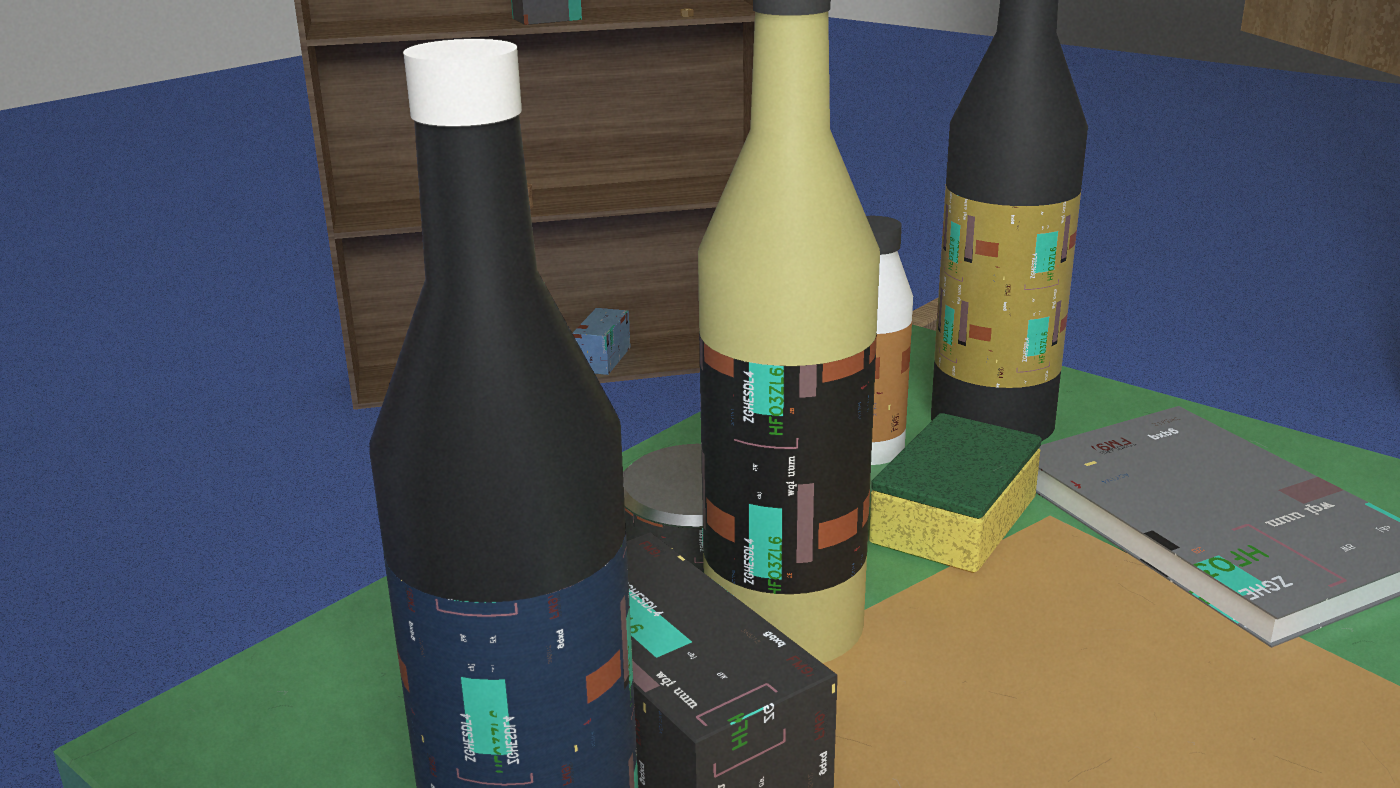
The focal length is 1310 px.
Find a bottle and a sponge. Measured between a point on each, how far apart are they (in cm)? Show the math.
Bottle: at (499, 473), depth: about 36.5 cm
Sponge: at (954, 491), depth: about 65.8 cm
Gap across the image: about 18.6 cm
Depth gap = 65.8 - 36.5 = 29.3 cm
Distance = sqrt(gap across the image^2 + depth gap^2) = sqrt(18.6^2 + 29.3^2) = 34.7 cm
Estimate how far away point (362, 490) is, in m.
2.000
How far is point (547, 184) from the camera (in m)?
2.335
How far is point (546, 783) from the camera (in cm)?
41.1
